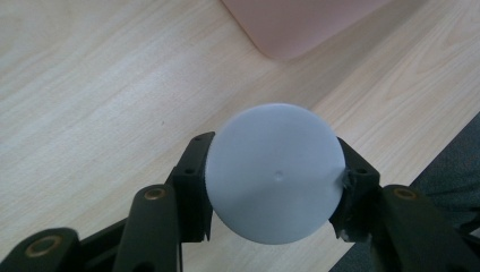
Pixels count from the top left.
Operator: Depth of the pale round disc from the viewer? Tell me briefly.
Robot: 0.075 metres, roughly.
Operator: Check whether the width of the pale round disc is under 0.03 metres. Answer yes or no.
Robot: No
